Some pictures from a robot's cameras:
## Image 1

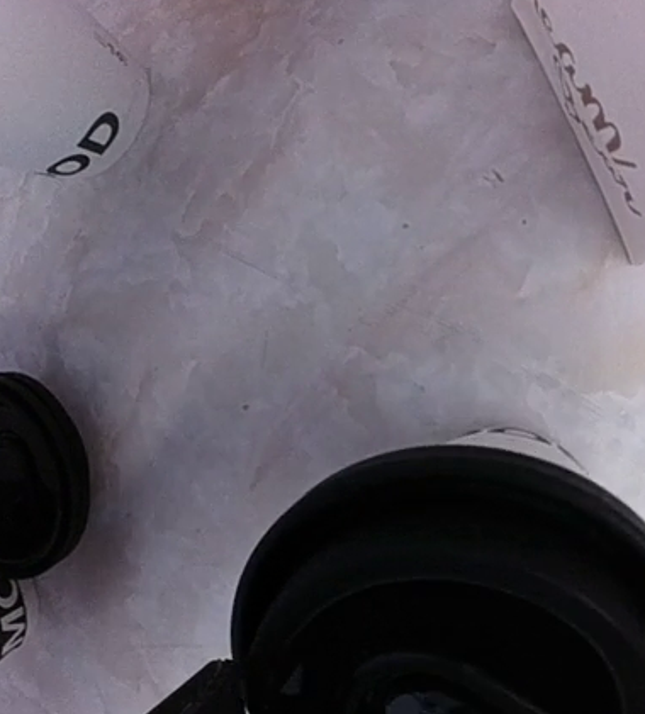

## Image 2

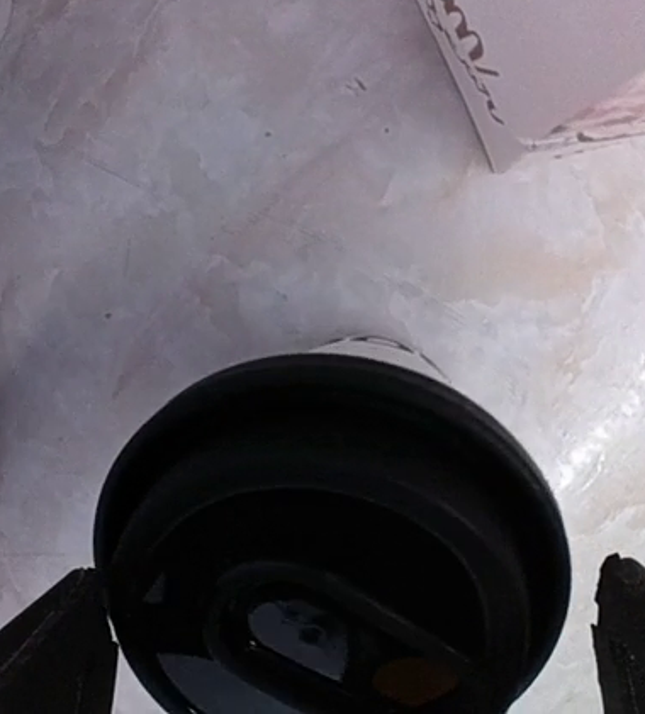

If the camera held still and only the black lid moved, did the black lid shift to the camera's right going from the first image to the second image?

No.

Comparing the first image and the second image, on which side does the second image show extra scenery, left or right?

Right.

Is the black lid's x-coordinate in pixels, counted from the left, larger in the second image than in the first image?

No.

